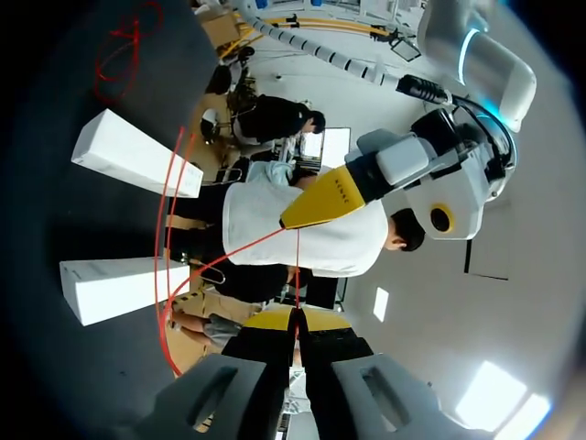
**How far away does the point at (193,148) sit from the point where this was shot? Use meters.**
~1.42 meters.

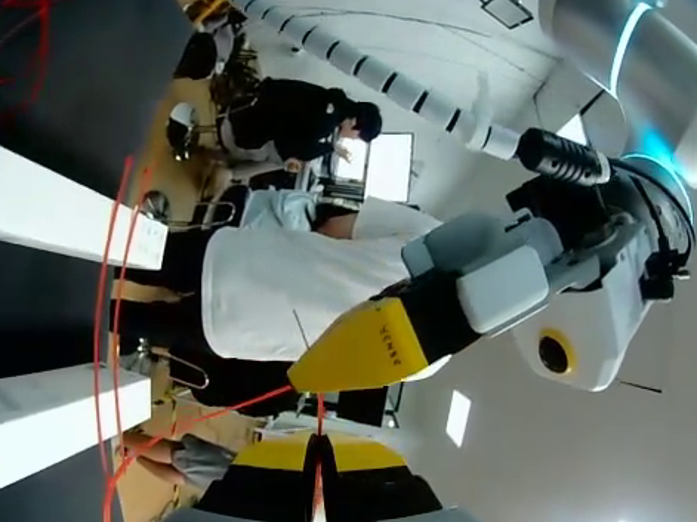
**How far away does the point at (351,346) sit from the point where this was shot? Use meters.**
~0.10 meters.

